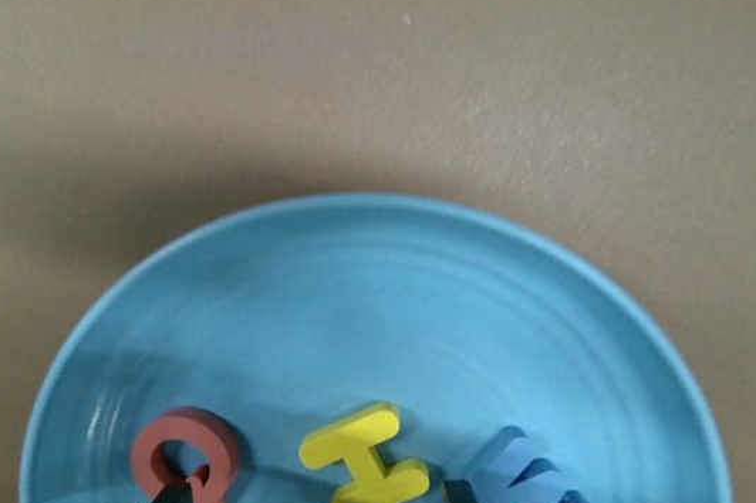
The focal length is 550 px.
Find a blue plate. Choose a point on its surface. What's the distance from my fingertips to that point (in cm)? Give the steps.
Where the fingertips would meet: at (318, 499), depth ≈ 16.4 cm
Blue plate: at (292, 314), depth ≈ 16.1 cm
Forward = object depth − fingertip depth = 16.1 − 16.4 = -0.3 cm
Right of the fingertips ≈ -0.7 cm
Down from the fingertips ≈ -5.5 cm
Straight-line distance = √(forward² + right² + down²) = √((-0.3)² + (-0.7)² + (-5.5)²) = 5.6 cm
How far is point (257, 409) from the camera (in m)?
0.169
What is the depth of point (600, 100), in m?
0.146
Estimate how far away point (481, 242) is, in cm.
14.1
